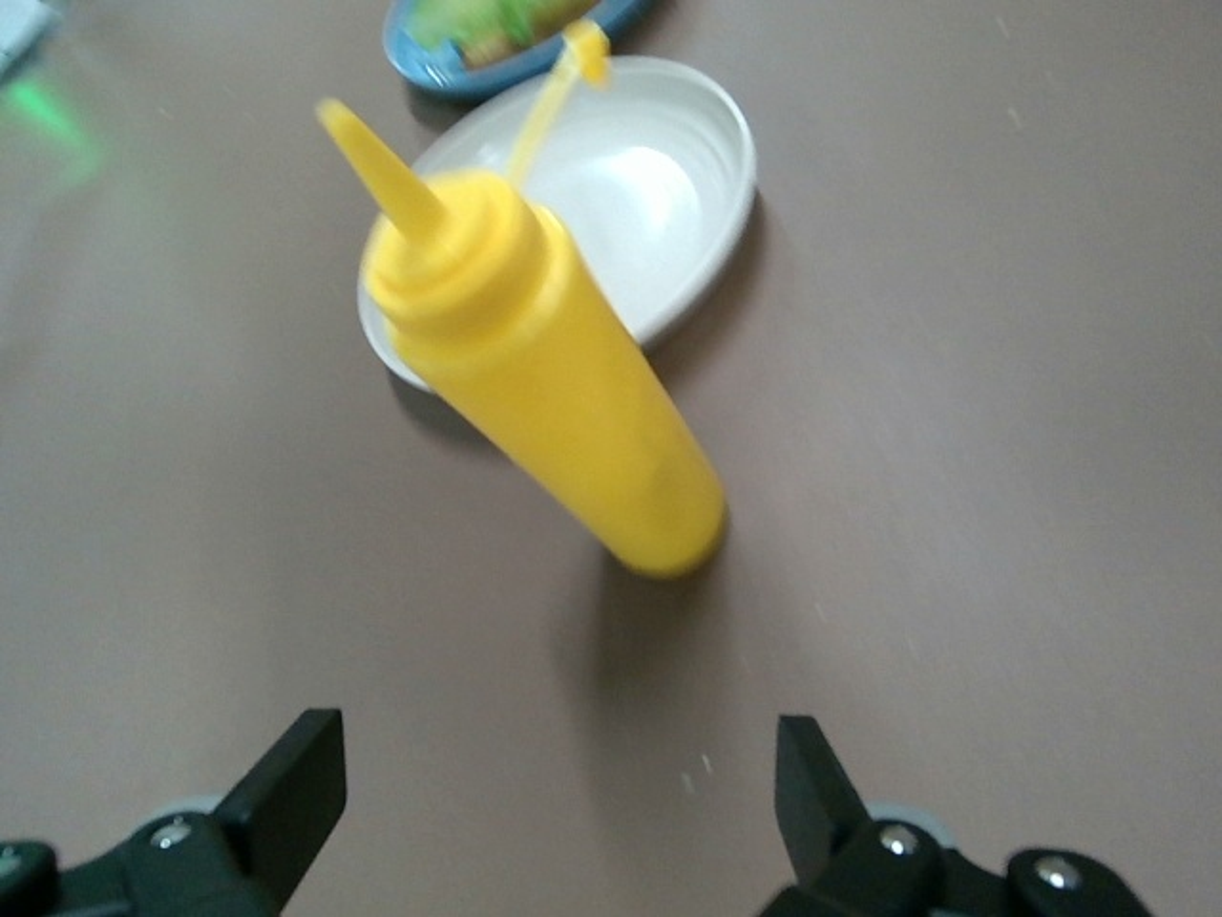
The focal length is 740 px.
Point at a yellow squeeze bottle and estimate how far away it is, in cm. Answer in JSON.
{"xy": [493, 306], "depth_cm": 14.7}
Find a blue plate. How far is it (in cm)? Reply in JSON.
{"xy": [440, 71], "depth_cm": 44.7}
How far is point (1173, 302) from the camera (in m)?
0.243
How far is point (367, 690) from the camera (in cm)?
28.7
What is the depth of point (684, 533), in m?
0.245
